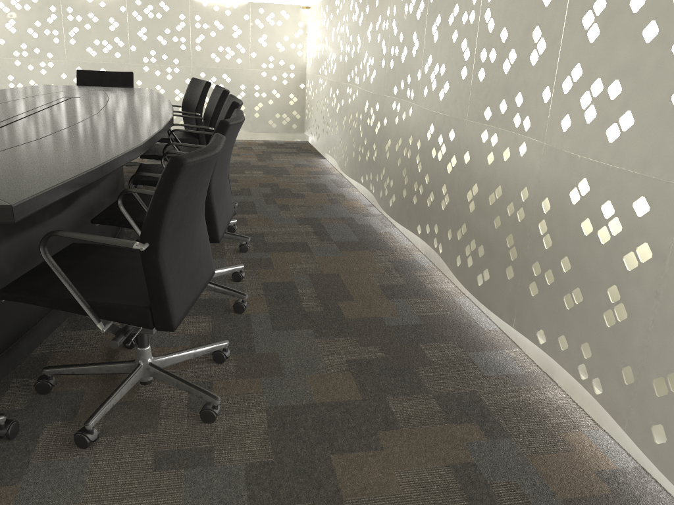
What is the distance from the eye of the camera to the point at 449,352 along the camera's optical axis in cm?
209

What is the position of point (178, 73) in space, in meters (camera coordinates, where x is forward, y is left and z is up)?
(5.99, 1.63, 1.84)

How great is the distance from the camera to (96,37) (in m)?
5.71

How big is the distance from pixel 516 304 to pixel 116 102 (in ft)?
8.03

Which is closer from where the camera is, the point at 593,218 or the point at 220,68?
the point at 593,218

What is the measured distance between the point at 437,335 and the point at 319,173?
2.97m

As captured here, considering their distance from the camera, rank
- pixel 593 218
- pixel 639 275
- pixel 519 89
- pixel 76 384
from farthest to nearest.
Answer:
1. pixel 519 89
2. pixel 76 384
3. pixel 593 218
4. pixel 639 275

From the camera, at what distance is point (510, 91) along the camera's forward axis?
2074mm

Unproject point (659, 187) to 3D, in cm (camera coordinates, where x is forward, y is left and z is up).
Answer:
(137, -76, 15)

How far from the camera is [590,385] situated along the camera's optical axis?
167 centimetres

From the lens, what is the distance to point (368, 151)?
4.14 metres

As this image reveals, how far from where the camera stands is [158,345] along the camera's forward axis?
2.03 meters

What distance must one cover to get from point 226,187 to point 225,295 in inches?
18.8

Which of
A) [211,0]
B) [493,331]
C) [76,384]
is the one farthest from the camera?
[211,0]

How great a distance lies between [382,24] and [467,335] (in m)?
2.15

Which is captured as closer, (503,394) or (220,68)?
(503,394)

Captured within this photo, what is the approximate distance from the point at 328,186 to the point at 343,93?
0.75 m

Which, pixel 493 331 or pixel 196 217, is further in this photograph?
pixel 493 331

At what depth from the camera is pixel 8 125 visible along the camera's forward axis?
7.52 feet

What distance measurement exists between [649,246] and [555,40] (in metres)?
0.74

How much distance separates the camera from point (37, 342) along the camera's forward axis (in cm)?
197

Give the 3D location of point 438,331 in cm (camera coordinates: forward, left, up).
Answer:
(225, -39, -30)

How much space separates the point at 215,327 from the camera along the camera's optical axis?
218 cm
